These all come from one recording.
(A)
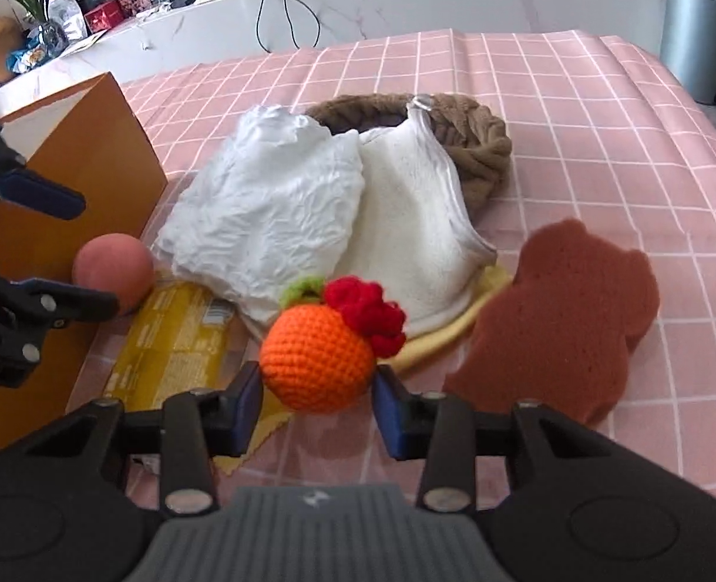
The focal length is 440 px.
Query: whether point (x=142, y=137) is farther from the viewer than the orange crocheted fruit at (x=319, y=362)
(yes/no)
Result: Yes.
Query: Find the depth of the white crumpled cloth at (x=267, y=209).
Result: 0.209 m.
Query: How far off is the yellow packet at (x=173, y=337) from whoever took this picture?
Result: 0.217 m.
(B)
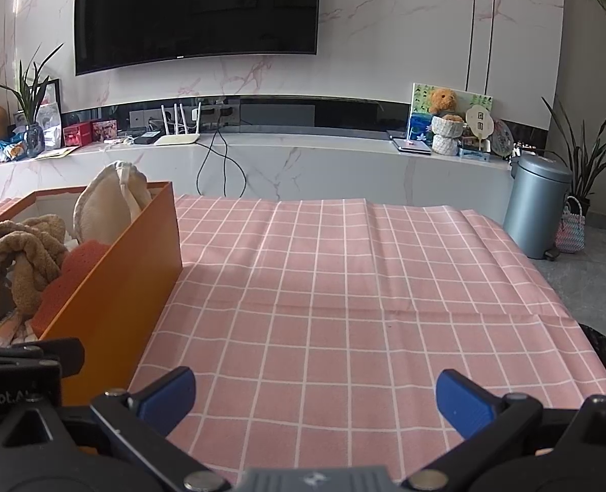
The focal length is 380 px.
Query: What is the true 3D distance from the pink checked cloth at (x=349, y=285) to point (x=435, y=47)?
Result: 1.485 m.
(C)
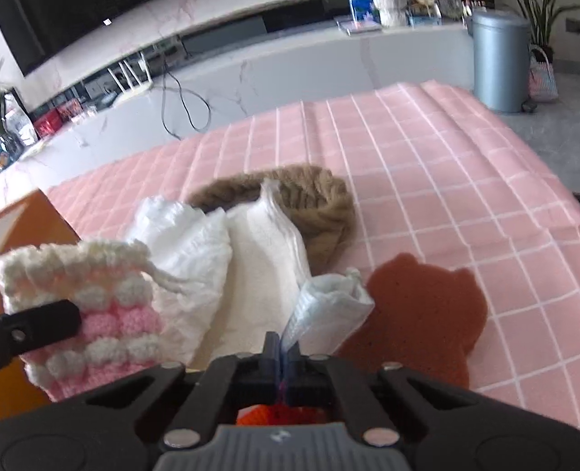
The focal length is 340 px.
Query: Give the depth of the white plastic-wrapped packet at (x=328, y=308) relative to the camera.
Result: 0.119 m.
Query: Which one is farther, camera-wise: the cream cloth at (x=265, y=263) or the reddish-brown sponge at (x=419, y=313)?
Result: The cream cloth.
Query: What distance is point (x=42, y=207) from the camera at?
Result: 0.259 m.
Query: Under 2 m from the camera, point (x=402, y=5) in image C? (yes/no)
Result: Yes.
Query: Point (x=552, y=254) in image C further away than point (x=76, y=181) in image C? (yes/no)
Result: No.
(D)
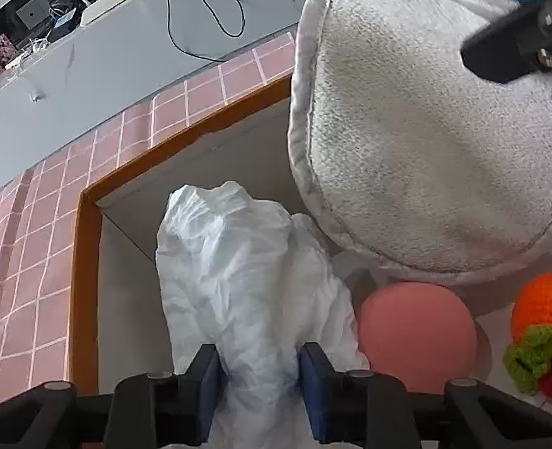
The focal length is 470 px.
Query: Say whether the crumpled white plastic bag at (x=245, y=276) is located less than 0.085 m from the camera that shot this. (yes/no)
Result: No.
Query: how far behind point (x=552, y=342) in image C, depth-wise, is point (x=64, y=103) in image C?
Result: 1.295 m.
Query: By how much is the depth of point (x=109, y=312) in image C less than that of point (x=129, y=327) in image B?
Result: 0.160 m.
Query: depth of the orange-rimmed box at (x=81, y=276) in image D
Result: 0.158 m.
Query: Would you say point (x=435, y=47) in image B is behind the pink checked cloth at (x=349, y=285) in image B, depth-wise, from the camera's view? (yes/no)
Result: Yes.
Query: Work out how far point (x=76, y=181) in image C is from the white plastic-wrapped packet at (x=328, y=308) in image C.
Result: 0.596 m.
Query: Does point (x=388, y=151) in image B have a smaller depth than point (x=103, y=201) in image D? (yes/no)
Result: No.
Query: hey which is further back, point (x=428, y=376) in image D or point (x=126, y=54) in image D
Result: Point (x=126, y=54) in image D.
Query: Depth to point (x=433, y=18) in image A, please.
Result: 1.142 m.
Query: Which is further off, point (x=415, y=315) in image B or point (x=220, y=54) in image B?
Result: Point (x=220, y=54) in image B.
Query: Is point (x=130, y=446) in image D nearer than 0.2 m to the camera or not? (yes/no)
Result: Yes.
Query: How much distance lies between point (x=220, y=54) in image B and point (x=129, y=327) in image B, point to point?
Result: 1.485 m.
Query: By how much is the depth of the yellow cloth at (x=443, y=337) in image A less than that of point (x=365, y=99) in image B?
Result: 1.405 m.
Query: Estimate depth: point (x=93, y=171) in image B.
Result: 1.582 m.
